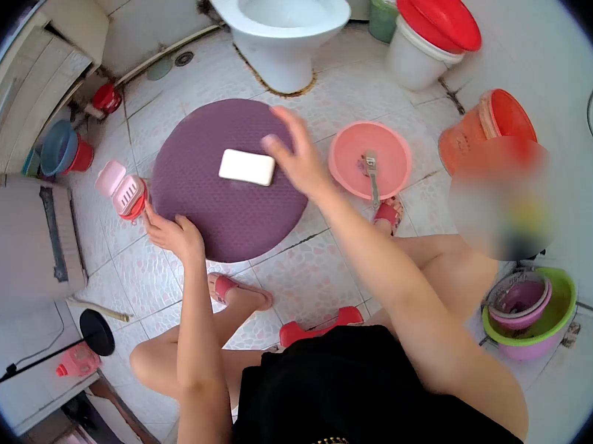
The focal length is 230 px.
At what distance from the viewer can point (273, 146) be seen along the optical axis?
0.330 meters

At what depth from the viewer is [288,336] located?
0.734 m

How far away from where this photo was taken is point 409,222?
78.5cm

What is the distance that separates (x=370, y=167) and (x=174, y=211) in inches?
24.18

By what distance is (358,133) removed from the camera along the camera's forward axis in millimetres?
738

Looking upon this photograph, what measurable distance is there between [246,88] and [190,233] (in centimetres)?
70.5

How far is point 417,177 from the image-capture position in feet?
2.524

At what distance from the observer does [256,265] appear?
775mm

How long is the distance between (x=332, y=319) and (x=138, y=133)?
43.63 inches

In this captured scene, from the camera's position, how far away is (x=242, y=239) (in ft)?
1.379

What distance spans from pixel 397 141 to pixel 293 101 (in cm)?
41.7

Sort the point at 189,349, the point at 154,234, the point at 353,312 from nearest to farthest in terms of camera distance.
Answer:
1. the point at 189,349
2. the point at 154,234
3. the point at 353,312

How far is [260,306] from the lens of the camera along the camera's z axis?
0.700 m

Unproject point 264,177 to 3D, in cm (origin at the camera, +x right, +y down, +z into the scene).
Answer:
(-5.9, -8.1, 40.9)

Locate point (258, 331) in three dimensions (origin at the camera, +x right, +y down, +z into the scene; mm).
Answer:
(-135, 394, 749)

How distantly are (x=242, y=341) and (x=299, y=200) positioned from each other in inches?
23.57

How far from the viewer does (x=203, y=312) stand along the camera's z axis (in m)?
0.338

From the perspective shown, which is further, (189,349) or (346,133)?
(346,133)

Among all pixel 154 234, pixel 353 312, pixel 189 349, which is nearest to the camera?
pixel 189 349

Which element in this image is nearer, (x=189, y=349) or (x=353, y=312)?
(x=189, y=349)

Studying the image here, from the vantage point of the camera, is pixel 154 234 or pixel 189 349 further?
pixel 154 234

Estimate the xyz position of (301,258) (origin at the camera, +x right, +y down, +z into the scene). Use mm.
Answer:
(16, 123, 773)

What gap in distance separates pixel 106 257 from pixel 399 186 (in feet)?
4.010
